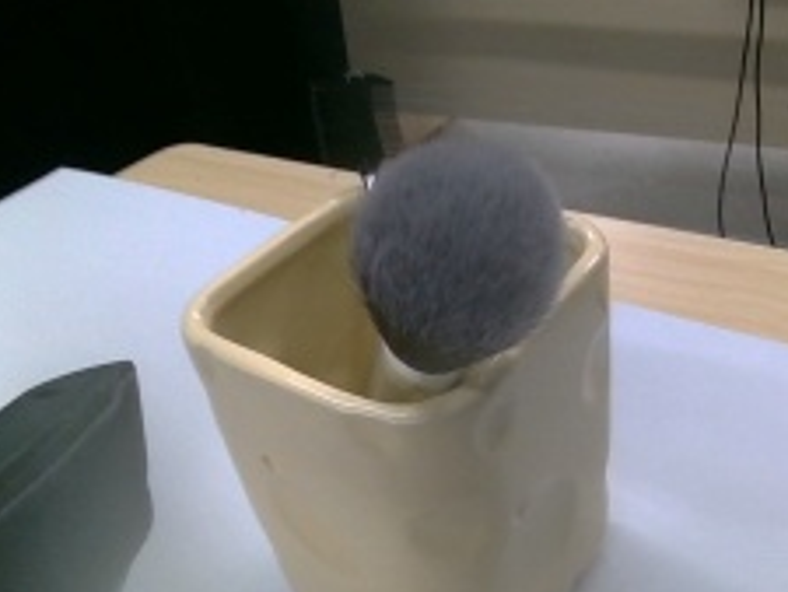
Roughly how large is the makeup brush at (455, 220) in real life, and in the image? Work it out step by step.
Actual span ≈ 3.4 cm
Opposite edges: (444, 137), (474, 363)
Span in pixels = √((474 - 444)² + (363 - 137)²) = 228 px
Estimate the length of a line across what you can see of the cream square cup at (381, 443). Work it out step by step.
Actual span ≈ 9.6 cm
Opposite edges: (225, 443), (607, 443)
Span in pixels = 607 - 225 = 382 px
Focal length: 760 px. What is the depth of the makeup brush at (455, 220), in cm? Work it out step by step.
Depth = focal length × actual span / span in pixels = 760 × 3.4 / 228 = 11.3 cm
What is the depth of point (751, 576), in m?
0.221
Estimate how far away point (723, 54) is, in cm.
128.4
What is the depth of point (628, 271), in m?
0.391
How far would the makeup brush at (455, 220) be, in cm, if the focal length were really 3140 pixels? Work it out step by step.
Depth = focal length × actual span / span in pixels = 3140 × 3.4 / 228 = 46.8 cm
